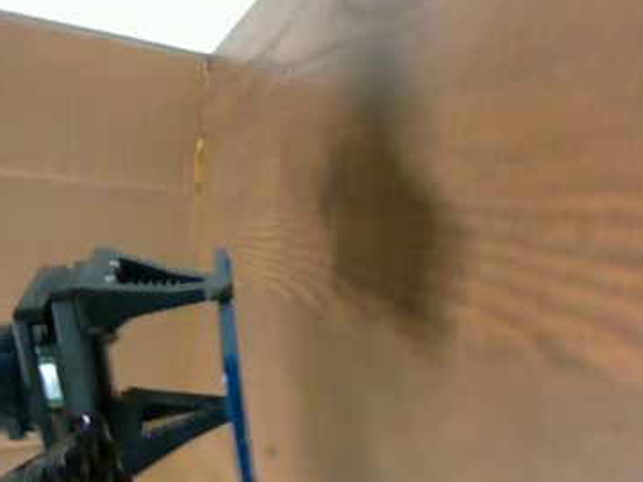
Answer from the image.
I'd like the distance from the camera to the spot at <440, 0>. In metres, please.
About 0.333 m
I'd like the distance from the camera to the spot at <640, 359>. In metres, please.
About 0.196 m
I'd like the distance from the camera to the spot at <247, 168>. In metres, please.
About 0.696 m
